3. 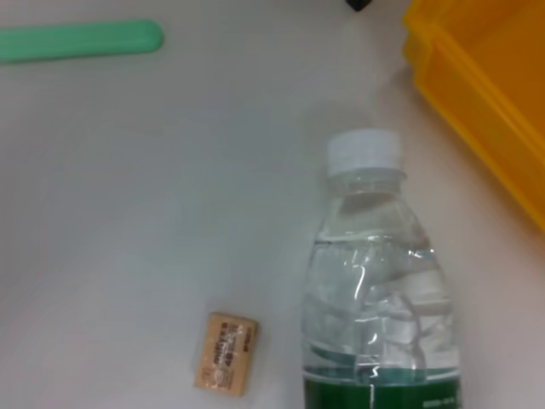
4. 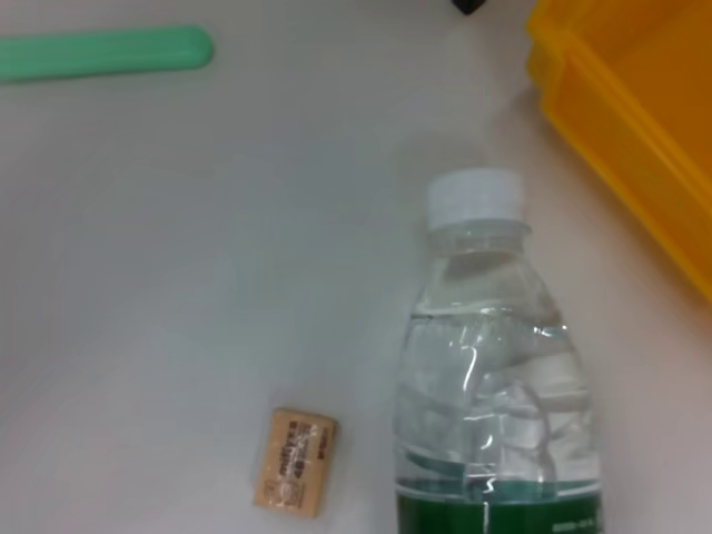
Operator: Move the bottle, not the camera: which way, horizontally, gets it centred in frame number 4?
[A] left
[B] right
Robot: A
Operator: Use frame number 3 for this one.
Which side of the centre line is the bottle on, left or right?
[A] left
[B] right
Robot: B
